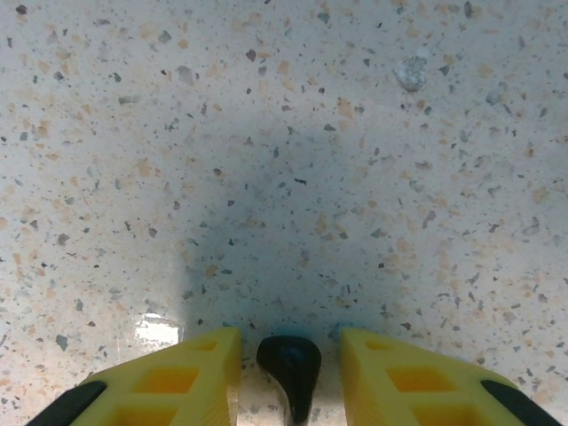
the black earbud near (290, 364) distance from lens: 3.4 in
point (122, 344) depth value: 3.7 in
depth to point (221, 312): 3.7 in
line length point (303, 122) to the black earbud near (290, 364): 2.4 in
depth to point (179, 64): 3.4 in
d(point (221, 312), point (122, 344)): 1.1 in
point (67, 379) range from camera: 3.8 in
point (532, 370) depth estimate: 3.7 in
